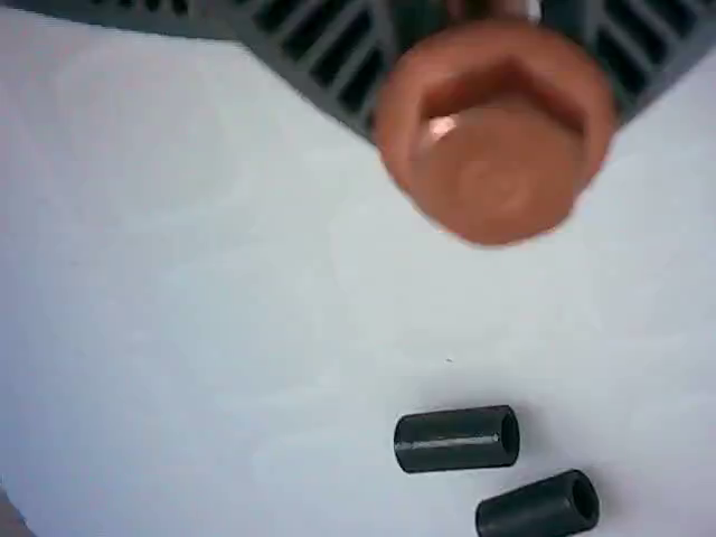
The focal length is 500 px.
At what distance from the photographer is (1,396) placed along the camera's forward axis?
194mm

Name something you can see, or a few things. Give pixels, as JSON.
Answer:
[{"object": "copper bolt", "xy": [492, 133]}]
